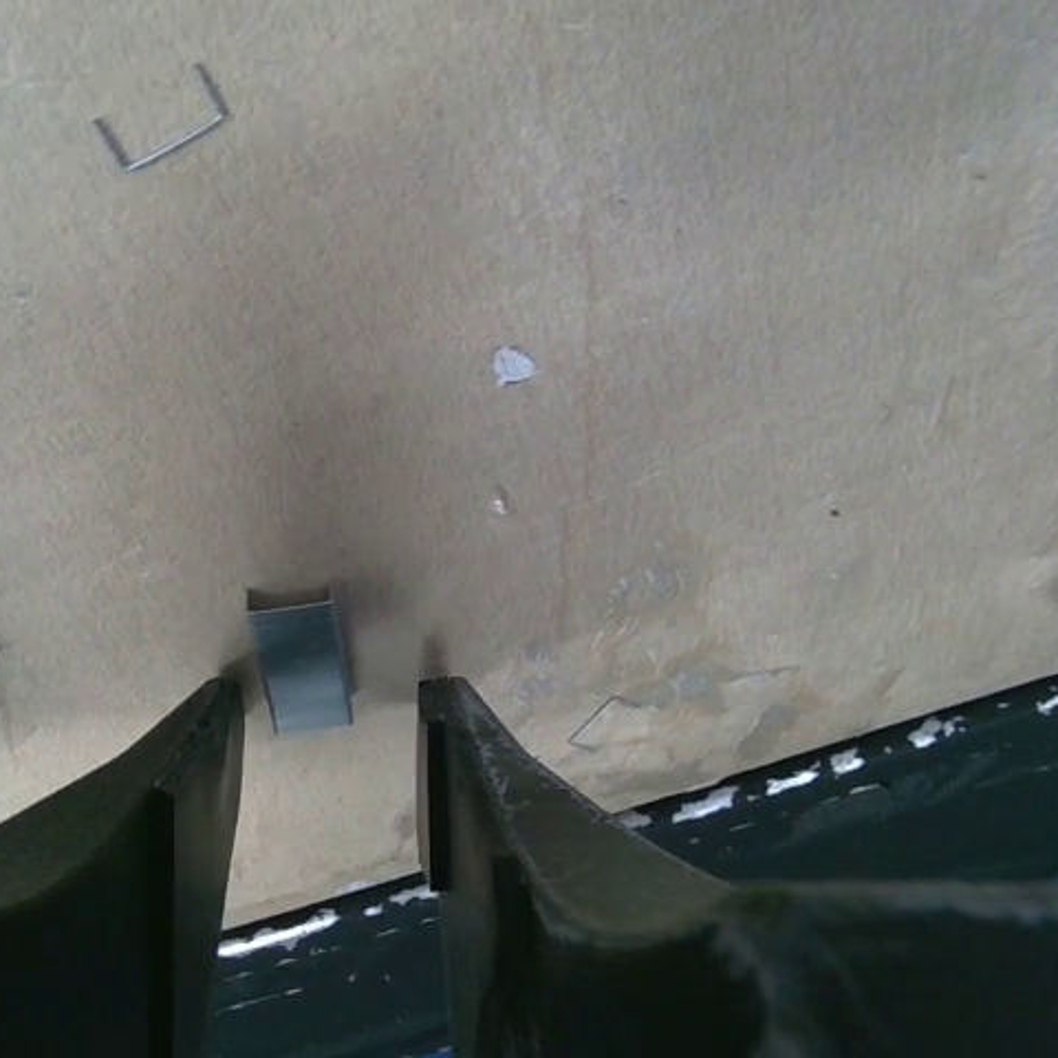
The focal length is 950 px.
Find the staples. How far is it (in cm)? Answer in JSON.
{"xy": [300, 662], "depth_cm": 14.6}
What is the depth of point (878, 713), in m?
0.171
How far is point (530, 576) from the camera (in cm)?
14.3
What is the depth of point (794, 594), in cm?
15.1
